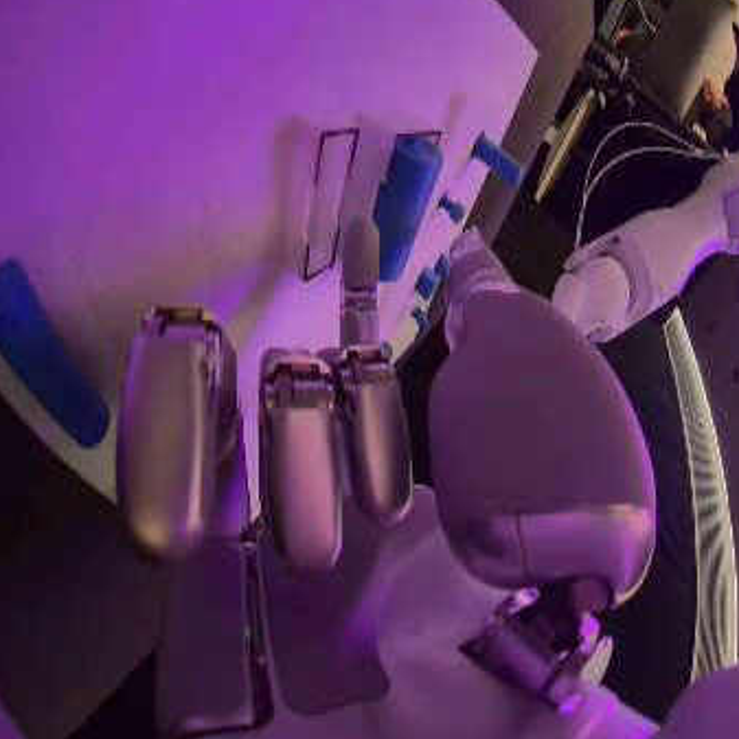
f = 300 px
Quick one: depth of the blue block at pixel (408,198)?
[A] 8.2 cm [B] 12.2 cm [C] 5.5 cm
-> [B]
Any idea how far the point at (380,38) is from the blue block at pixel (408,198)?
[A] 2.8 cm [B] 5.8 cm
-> [B]
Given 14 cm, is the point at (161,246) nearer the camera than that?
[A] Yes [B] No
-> [A]
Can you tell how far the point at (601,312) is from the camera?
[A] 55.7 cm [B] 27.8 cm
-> [B]
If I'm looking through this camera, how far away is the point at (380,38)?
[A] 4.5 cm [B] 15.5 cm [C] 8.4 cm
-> [C]
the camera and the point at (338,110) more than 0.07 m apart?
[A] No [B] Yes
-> [B]
